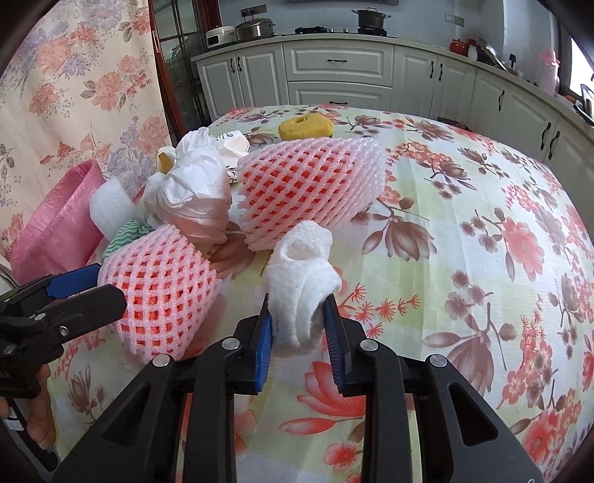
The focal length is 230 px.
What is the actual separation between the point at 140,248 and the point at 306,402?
0.481 feet

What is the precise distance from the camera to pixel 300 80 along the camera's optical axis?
131.7 centimetres

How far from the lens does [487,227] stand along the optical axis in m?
0.183

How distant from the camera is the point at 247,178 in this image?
15.6 centimetres

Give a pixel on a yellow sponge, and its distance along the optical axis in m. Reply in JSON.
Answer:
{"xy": [306, 128], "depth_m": 0.272}

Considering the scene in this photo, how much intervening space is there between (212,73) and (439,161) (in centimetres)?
190.3

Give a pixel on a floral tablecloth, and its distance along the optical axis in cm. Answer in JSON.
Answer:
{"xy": [483, 237], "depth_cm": 17.6}

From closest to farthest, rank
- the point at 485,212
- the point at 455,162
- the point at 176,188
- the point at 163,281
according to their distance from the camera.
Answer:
the point at 163,281, the point at 176,188, the point at 485,212, the point at 455,162

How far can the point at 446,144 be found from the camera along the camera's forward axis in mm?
291

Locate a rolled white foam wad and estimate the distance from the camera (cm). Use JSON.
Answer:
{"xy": [301, 289], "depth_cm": 10.1}

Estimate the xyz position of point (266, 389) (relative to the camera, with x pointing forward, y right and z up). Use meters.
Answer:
(0.126, -0.021, -0.092)

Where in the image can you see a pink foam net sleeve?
[312, 193]

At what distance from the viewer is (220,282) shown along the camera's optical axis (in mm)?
157

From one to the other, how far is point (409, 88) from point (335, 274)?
1.636 metres

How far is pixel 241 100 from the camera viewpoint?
1545mm

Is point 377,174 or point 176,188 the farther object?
point 377,174

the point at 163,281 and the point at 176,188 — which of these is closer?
the point at 163,281

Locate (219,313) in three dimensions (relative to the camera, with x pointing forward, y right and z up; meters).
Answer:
(0.162, -0.060, -0.052)

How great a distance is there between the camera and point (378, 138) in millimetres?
300

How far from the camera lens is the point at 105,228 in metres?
0.189

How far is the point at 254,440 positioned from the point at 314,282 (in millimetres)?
112
